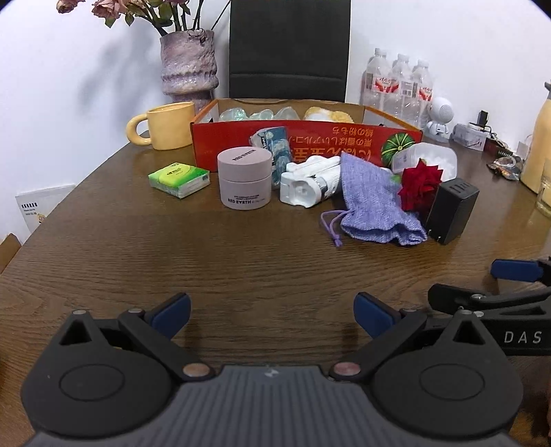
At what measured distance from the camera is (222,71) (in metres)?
0.533

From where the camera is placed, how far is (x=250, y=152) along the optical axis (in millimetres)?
251

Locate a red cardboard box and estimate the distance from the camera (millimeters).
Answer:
[344,148], 319 millimeters

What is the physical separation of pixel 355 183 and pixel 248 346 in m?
0.185

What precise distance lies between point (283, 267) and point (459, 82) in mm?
818

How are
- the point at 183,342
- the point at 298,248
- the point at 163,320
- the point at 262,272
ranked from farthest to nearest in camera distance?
the point at 298,248 → the point at 262,272 → the point at 183,342 → the point at 163,320

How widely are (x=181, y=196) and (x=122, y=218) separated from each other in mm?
72

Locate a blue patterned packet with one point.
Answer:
[276,148]

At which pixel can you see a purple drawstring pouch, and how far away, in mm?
(375,202), 228 mm

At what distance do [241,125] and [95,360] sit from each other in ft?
0.945

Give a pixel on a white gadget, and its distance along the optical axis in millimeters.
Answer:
(310, 180), 246 millimeters

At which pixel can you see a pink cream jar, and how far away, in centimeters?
[244, 182], 23.6 centimeters

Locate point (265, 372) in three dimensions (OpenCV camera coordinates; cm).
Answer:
(-0.2, 3.6, 5.9)

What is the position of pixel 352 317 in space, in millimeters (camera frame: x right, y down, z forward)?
(51, 55, 153)

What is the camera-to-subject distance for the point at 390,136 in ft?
1.013

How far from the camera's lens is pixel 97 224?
23.5 cm

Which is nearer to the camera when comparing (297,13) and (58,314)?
(58,314)

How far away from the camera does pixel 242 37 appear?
409 mm

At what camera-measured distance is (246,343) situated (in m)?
0.139

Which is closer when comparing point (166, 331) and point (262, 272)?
point (166, 331)

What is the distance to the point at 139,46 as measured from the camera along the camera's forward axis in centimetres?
46.7

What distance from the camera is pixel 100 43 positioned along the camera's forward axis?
1.433 feet

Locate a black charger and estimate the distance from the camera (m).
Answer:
(451,213), 0.194 m
